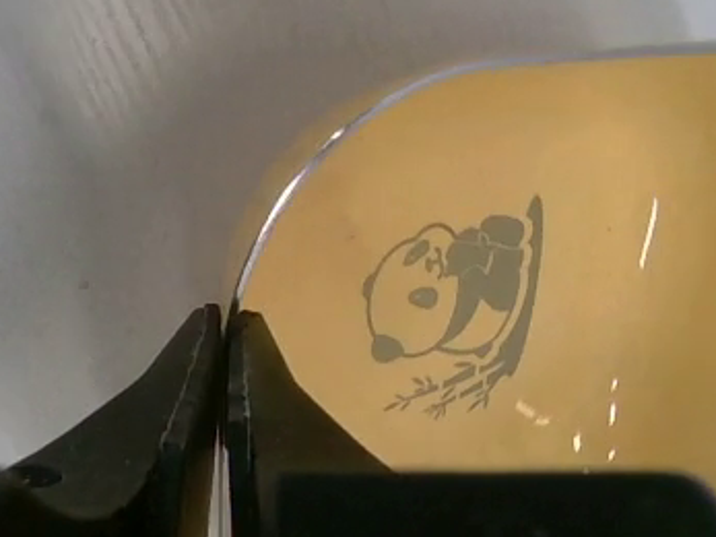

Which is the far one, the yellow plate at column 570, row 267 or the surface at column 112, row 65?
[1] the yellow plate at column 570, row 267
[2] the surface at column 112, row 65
[1]

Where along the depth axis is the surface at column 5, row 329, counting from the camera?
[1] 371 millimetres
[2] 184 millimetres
[2]

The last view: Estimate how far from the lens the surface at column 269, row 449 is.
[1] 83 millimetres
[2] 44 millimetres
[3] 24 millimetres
[1]

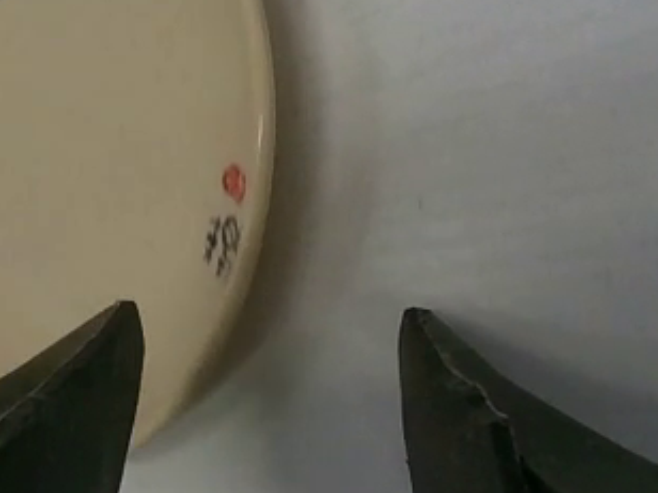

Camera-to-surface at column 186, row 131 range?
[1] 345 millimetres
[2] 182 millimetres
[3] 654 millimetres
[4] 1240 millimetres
[2]

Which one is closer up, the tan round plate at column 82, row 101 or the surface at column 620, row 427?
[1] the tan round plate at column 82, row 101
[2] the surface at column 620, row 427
[2]

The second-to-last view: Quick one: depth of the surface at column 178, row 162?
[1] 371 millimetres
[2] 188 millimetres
[2]

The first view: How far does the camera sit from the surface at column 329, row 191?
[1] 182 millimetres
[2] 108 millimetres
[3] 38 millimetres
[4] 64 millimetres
[1]

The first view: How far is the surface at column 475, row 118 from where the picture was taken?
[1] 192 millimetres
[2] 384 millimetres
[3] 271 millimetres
[1]

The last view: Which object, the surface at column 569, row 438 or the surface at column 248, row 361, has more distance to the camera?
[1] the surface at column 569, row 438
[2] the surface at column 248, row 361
[2]

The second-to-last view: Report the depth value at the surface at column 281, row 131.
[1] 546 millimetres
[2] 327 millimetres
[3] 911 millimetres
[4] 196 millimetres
[4]

